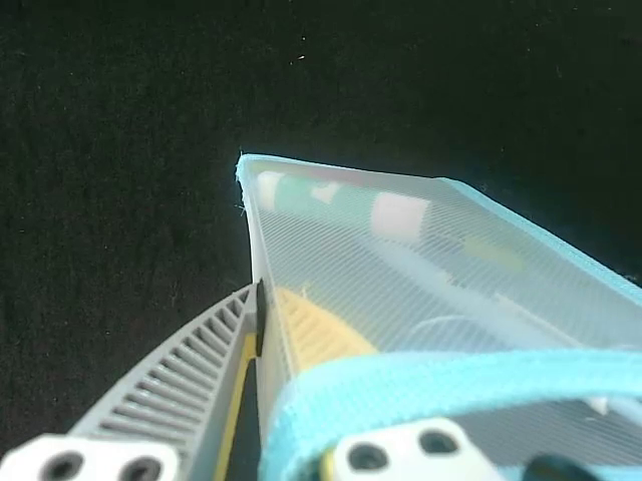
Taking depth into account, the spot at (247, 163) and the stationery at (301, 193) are 3.3 centimetres apart.
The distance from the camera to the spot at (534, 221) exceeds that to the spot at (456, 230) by 3.3 centimetres.
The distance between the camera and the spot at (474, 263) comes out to 18.9 centimetres.
